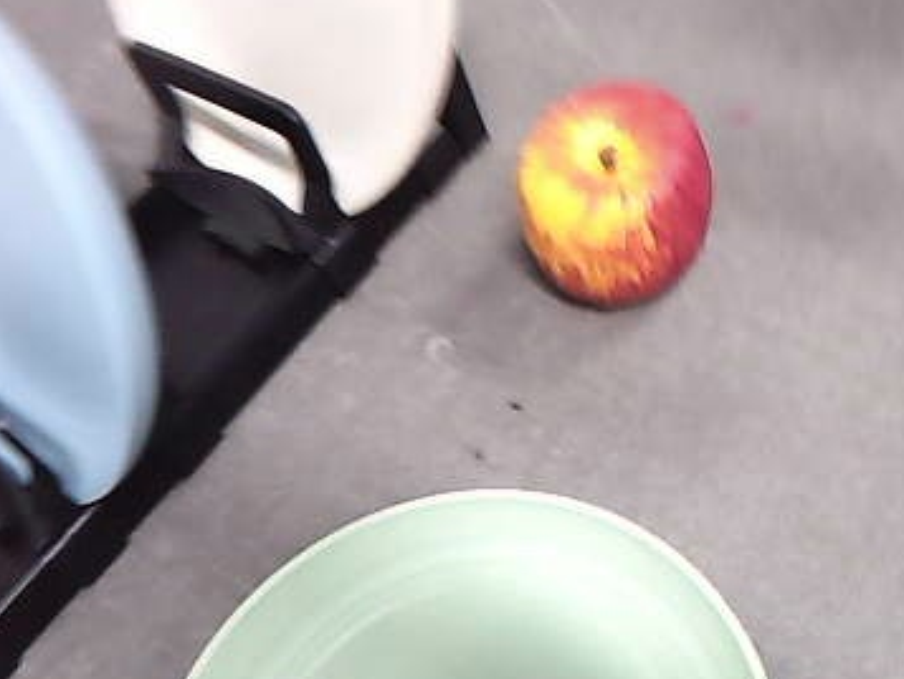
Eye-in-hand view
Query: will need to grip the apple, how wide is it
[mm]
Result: Approx. 67 mm.
